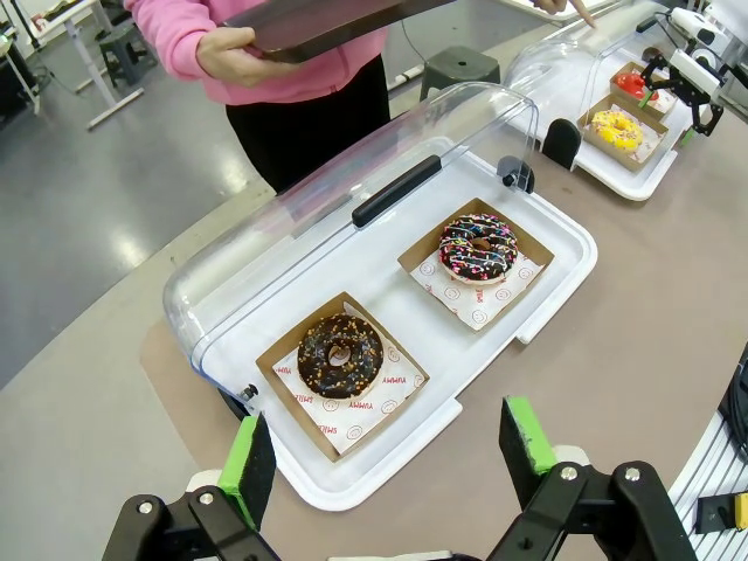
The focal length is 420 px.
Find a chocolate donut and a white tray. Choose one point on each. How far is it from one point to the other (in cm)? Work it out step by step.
Chocolate donut: pixel (346, 380), depth ≈ 42.5 cm
White tray: pixel (354, 262), depth ≈ 52.8 cm
Difference across the image ≈ 12.6 cm
Depth difference = 52.8 - 42.5 = 10.3 cm
Distance = √(difference across the image² + depth difference²) = √(12.6² + 10.3²) = 16.3 cm
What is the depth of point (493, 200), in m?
0.55
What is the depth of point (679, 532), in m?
0.06
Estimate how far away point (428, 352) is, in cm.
45.9
